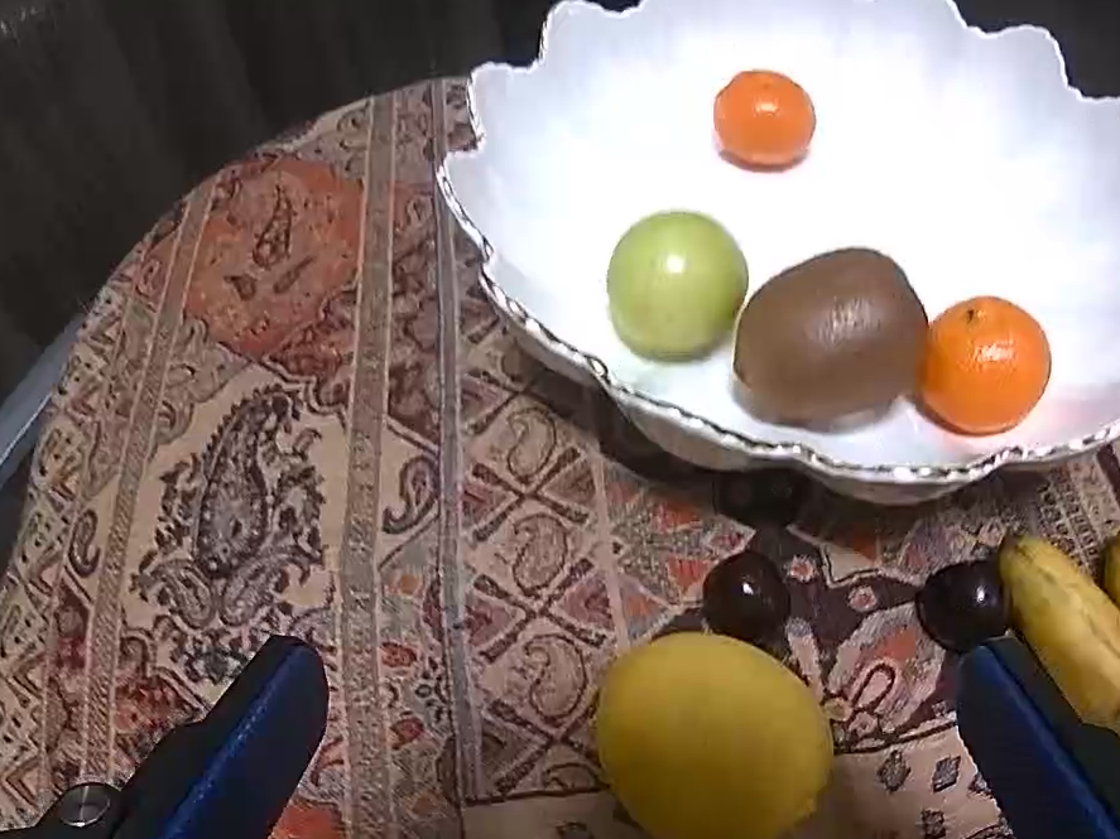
> Do you know how wide the kiwi is? Answer in a sentence.
The real-world width of the kiwi is close to 6.5 centimeters.
> check: width of the green fruit @ <674, 269> < 3 centimeters?
no
> the orange @ <982, 371> vs the white scalloped bowl, which is further away
Answer in a sentence.
Between the orange @ <982, 371> and the white scalloped bowl, the more distant from the lens is the white scalloped bowl.
> Let me know the depth of the kiwi. Answer in a sentence.
Along the camera's viewing axis, the kiwi is 23.0 centimeters out.
> I'm wondering how far the green fruit @ <674, 269> is from the orange @ <982, 371>. Answer in a sentence.
The direct distance between the orange @ <982, 371> and the green fruit @ <674, 269> works out to 10.5 centimeters.
